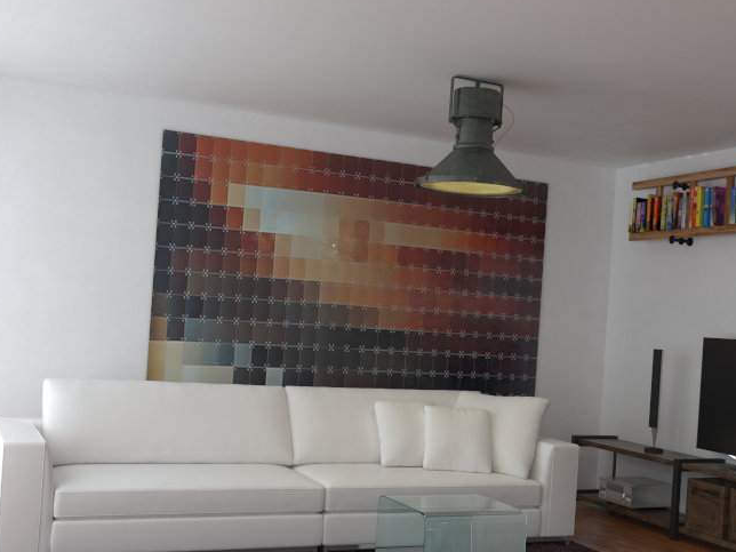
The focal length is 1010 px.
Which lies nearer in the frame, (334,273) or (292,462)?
(292,462)

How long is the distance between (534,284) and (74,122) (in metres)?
3.29

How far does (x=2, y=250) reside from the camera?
5986 mm

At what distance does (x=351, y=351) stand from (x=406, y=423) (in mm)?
1059

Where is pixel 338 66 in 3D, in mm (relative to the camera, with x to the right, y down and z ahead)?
(-143, -1052, 5173)

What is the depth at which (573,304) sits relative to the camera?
24.4 feet

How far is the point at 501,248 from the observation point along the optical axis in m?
7.21

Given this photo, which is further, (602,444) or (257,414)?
(602,444)

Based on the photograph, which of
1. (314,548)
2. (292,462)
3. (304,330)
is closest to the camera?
(314,548)

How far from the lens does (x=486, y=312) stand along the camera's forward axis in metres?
7.15

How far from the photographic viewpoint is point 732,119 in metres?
5.63

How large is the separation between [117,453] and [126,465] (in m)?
0.08

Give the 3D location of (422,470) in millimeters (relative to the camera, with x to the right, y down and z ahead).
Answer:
(308, 1103, 5710)

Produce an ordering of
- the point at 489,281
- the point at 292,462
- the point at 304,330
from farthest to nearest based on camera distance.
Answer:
the point at 489,281 > the point at 304,330 > the point at 292,462

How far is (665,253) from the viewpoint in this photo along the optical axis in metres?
6.98

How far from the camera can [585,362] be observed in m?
7.48

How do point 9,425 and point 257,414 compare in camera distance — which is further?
point 257,414

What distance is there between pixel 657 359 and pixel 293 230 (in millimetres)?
2542

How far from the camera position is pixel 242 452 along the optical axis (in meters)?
5.56

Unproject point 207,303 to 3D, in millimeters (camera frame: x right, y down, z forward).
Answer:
(-997, 174, 6409)

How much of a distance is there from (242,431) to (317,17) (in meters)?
2.36

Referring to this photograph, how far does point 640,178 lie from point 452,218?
1.46m

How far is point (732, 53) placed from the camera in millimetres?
4350
